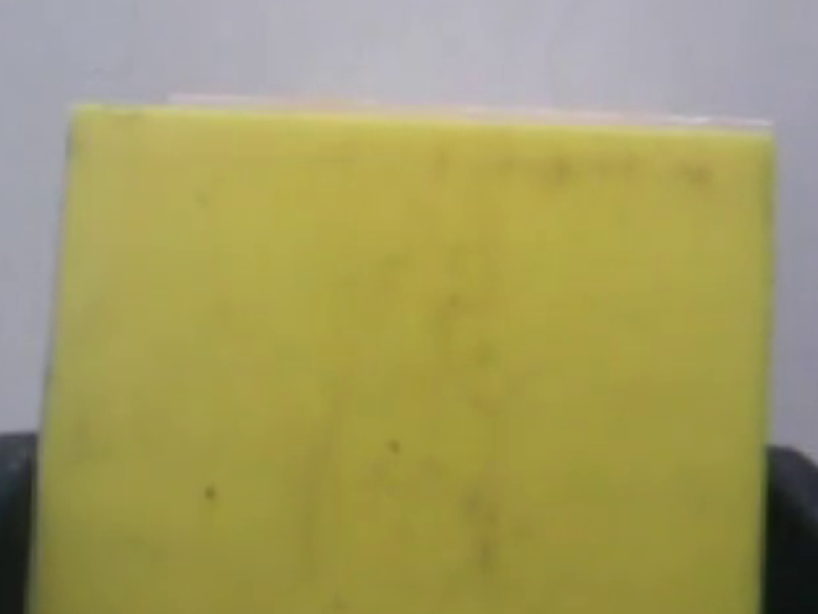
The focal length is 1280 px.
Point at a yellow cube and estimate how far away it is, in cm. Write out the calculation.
Position in the image: (395, 518)
Edges: (41, 475), (761, 505)
Apparent size = sqrt((761 - 41)^2 + (505 - 475)^2) = 721 px
True size ≈ 5.8 cm
Depth = focal length * true size / apparent size = 1280 * 5.8 / 721 = 10.3 cm
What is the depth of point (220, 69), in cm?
25.1
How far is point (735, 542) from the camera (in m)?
0.101
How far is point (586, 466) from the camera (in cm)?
10.2
